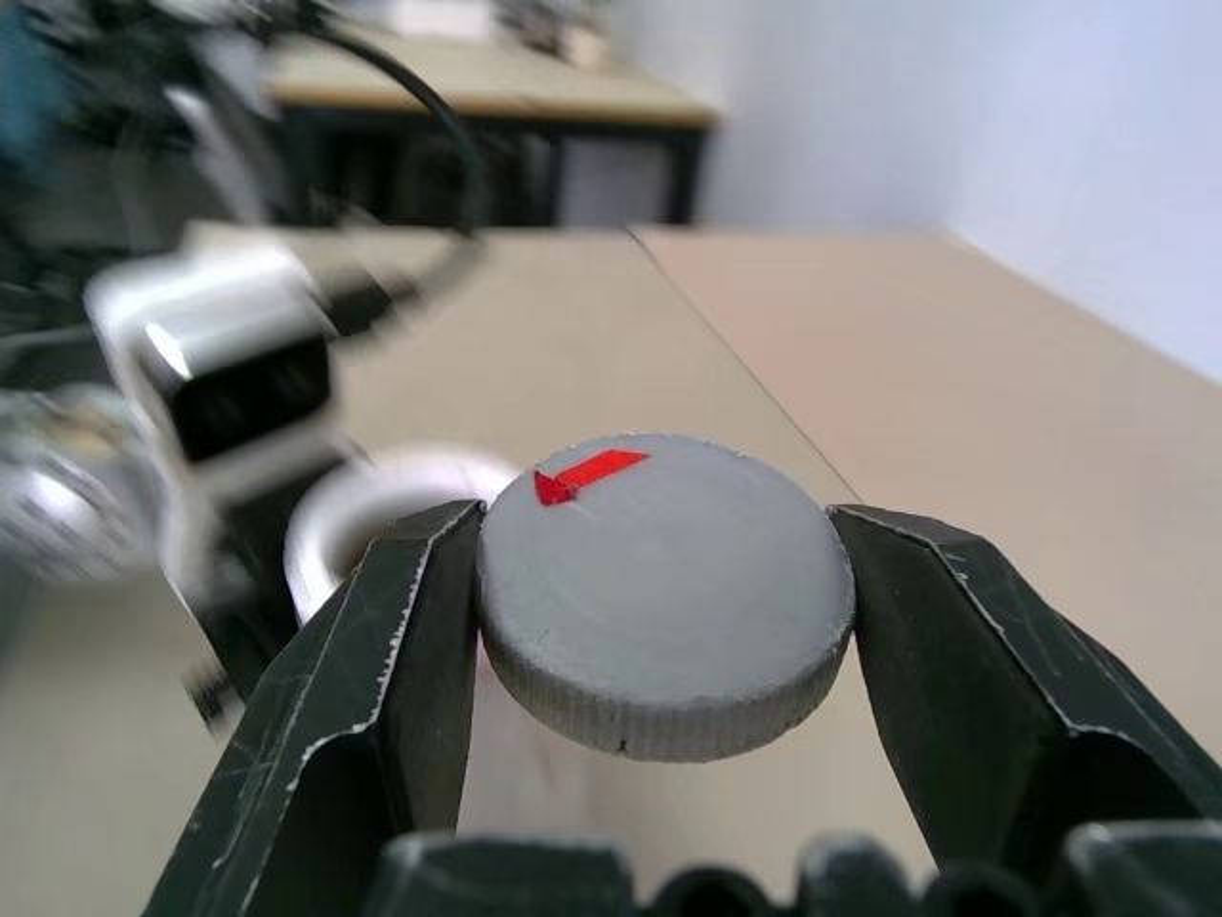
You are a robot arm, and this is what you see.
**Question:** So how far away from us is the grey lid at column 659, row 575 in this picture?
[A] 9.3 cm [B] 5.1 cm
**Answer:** [A]

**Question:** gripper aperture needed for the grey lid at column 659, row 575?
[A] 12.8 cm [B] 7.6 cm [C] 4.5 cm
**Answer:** [C]

